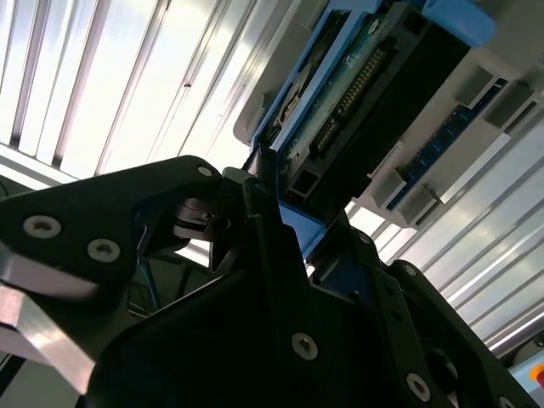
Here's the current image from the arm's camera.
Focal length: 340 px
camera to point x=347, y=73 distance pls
0.120 meters
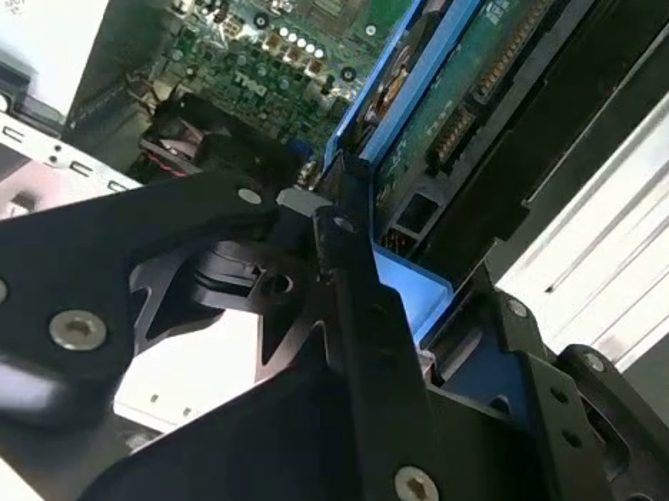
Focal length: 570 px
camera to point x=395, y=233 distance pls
0.137 meters
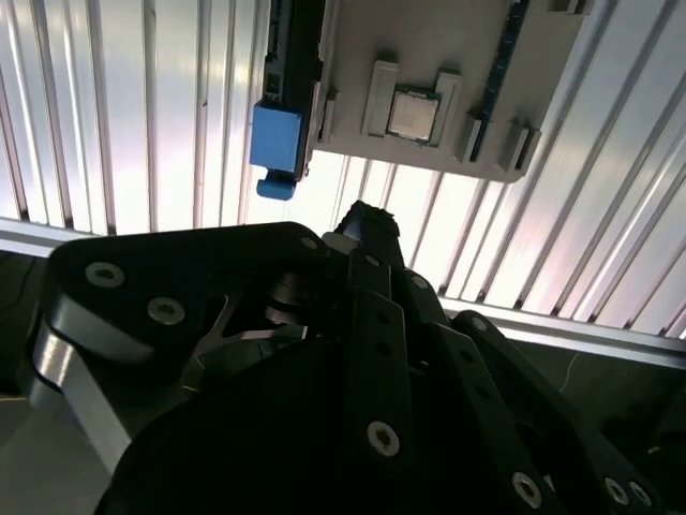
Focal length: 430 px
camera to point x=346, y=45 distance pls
0.302 meters
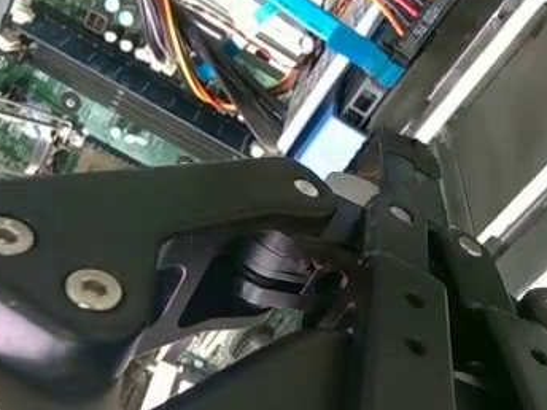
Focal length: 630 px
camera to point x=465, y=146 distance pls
0.341 meters
